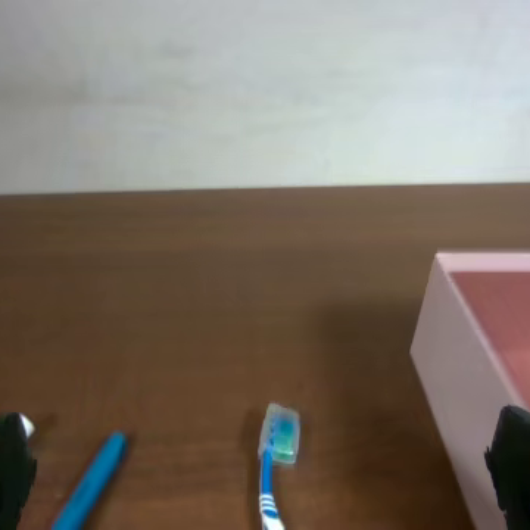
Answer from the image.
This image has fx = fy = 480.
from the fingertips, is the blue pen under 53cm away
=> yes
